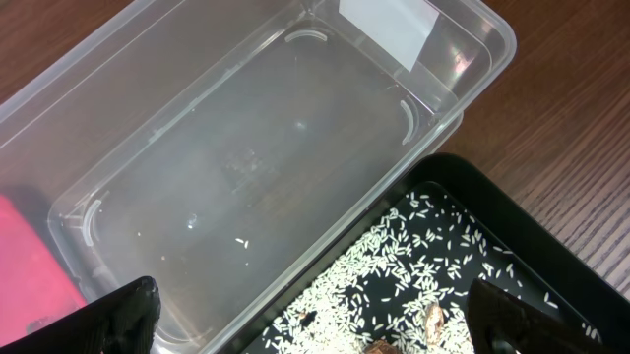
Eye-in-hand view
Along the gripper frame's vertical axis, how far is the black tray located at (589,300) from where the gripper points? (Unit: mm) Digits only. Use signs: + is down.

88

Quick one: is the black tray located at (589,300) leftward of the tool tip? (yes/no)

no

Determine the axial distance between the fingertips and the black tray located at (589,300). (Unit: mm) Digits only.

83

